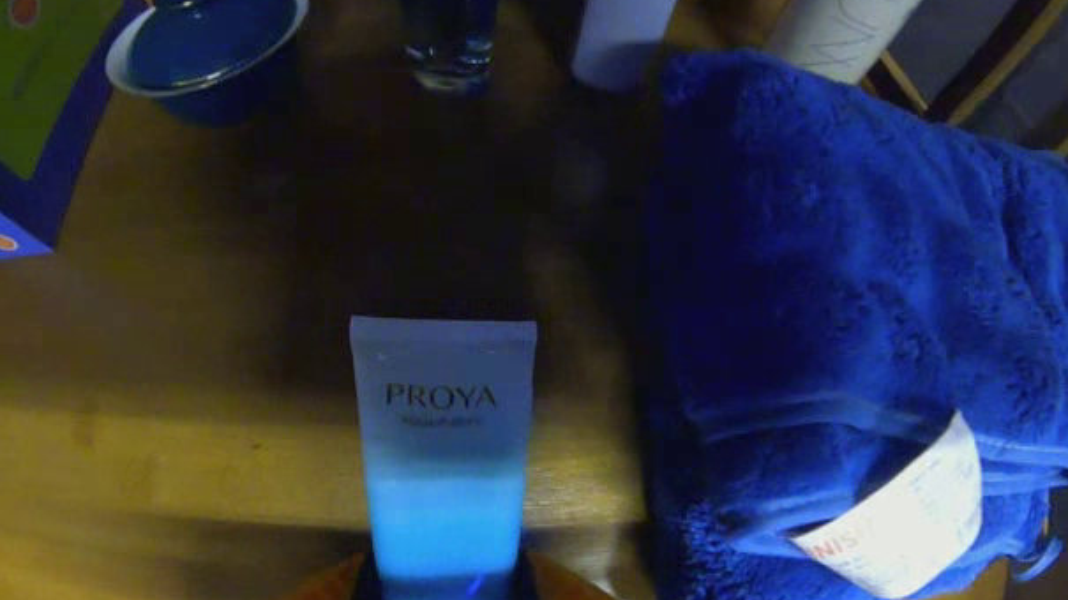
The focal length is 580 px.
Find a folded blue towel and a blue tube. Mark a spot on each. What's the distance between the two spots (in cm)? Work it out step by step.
Folded blue towel: at (862, 330), depth ~ 10.1 cm
Blue tube: at (442, 472), depth ~ 11.1 cm
Offset in the image plane ~ 9.5 cm
Depth offset = 11.1 - 10.1 = 1.0 cm
Straight-line distance = sqrt(offset in the image plane**2 + depth offset**2) = sqrt(9.5**2 + 1.0**2) = 9.6 cm
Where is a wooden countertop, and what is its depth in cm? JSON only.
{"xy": [138, 420], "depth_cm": 17.1}
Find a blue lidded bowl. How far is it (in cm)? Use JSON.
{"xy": [207, 39], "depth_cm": 16.2}
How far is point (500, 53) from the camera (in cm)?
22.3
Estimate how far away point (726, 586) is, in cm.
11.4
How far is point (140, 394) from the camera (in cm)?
17.4
